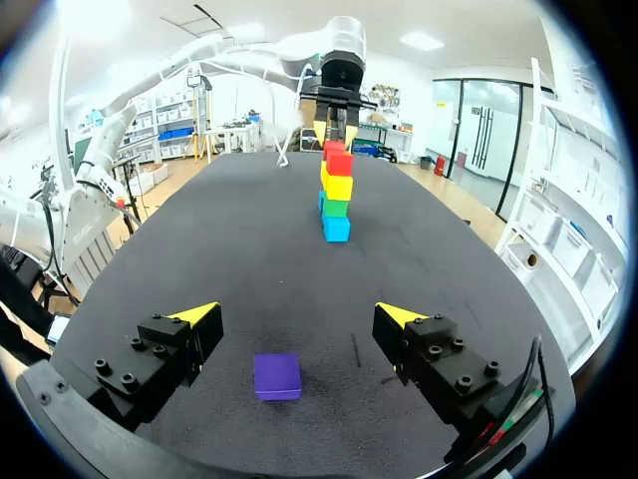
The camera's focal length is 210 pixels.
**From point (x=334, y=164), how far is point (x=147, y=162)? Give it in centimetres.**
Roughly 542.4 centimetres.

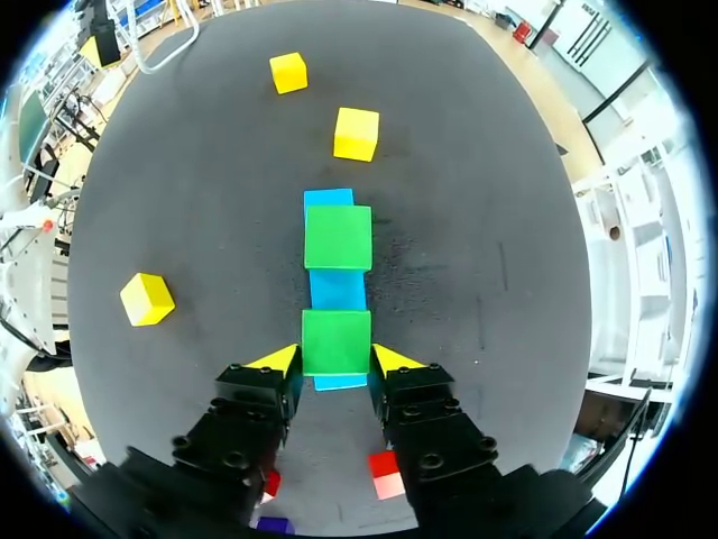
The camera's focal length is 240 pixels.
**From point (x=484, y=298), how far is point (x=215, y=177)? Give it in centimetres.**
Roughly 24.1 centimetres.

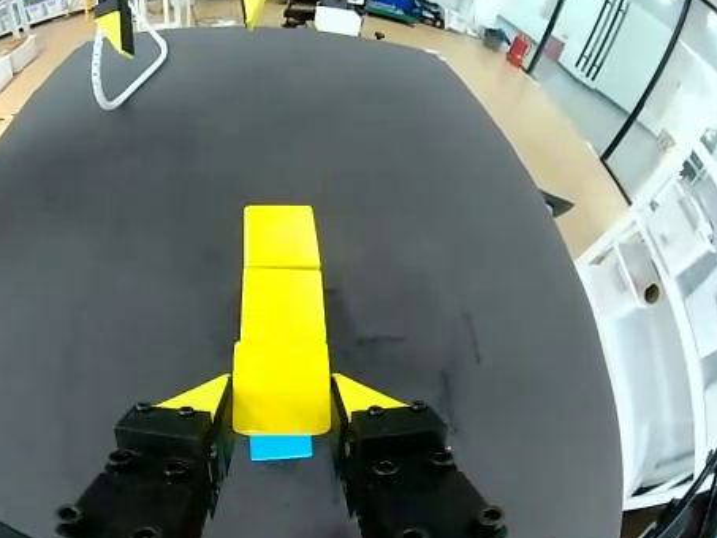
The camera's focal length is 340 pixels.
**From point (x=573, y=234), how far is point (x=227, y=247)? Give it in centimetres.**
Roughly 206.3 centimetres.

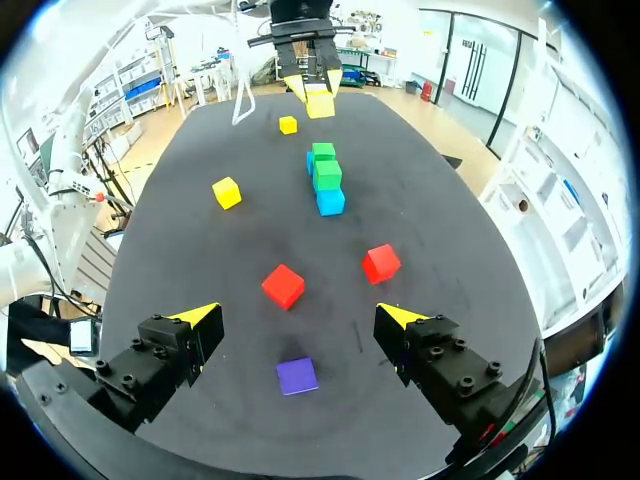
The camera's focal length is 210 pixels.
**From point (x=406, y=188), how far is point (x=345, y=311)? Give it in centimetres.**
Roughly 24.1 centimetres.

